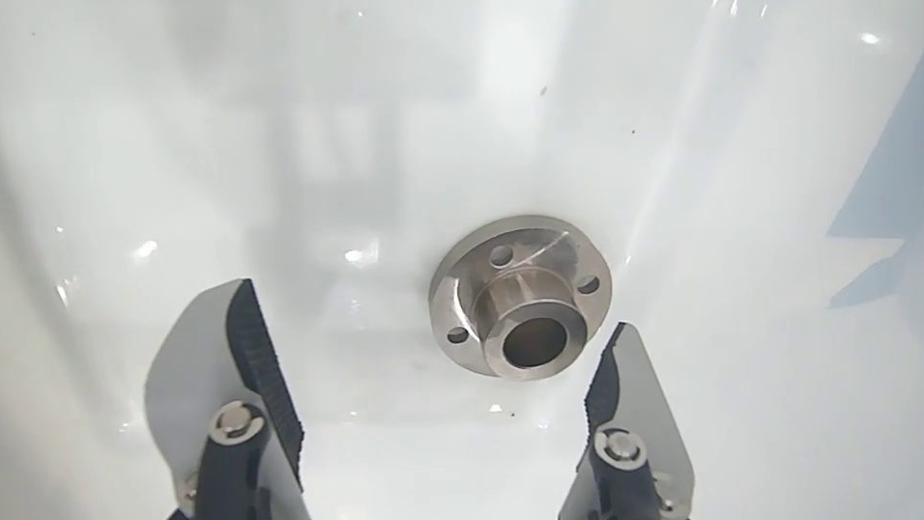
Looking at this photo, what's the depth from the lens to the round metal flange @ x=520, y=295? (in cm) It's roughly 13.2 centimeters from the lens.
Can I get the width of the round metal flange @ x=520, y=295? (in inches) It's about 2.3 inches across.
